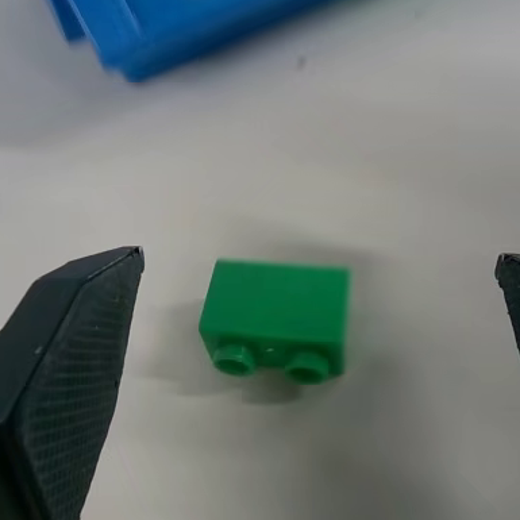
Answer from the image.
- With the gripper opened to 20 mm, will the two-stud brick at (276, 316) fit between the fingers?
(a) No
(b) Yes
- (a) No
